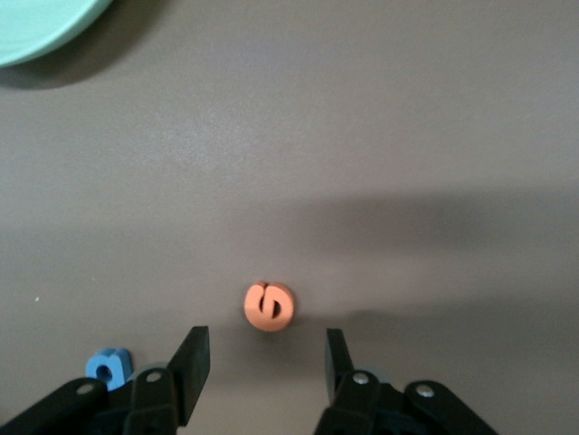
Depth estimate for the spot at x=427, y=327, please. No need to be exact.
Answer:
Around 18 cm.
Please identify which of the spot at x=308, y=313 and the spot at x=62, y=409 is nearest the camera.
Answer:
The spot at x=62, y=409 is in front.
how far is the spot at x=367, y=335 from the spot at x=308, y=313 in real life
No need to be exact.
Answer:
Around 3 cm, point to point.
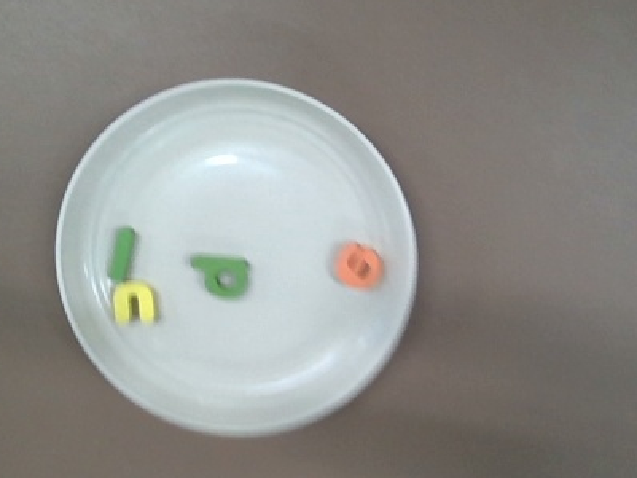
Depth estimate for the spot at x=183, y=104, please. No need to be exact.
Answer:
Around 33 cm.
how far is the spot at x=298, y=239 from the spot at x=75, y=247 in real life
No need to be exact.
Answer:
Around 13 cm, point to point.
